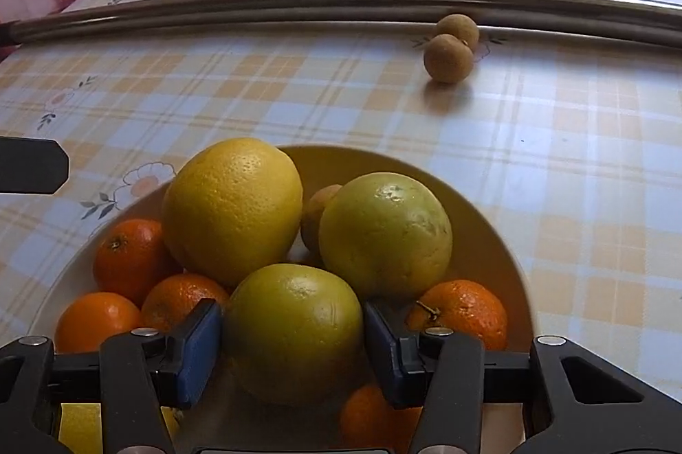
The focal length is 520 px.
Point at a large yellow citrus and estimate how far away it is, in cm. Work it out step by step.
Position in the image: (234, 210)
Opposite edges: (204, 274), (264, 142)
Span in the image = √((264 - 204)² + (274 - 142)²) = 145 px
Actual span ≈ 5.5 cm
Depth = focal length · actual span / span in the image = 520 · 5.5 / 145 = 19.7 cm
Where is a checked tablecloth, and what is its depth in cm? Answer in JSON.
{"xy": [661, 155], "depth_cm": 20.0}
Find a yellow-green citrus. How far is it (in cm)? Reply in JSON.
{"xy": [293, 341], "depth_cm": 12.0}
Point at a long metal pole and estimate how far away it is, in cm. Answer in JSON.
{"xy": [317, 1], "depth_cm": 34.2}
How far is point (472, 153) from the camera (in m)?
0.24
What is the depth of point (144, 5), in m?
0.42
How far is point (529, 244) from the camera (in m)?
0.19
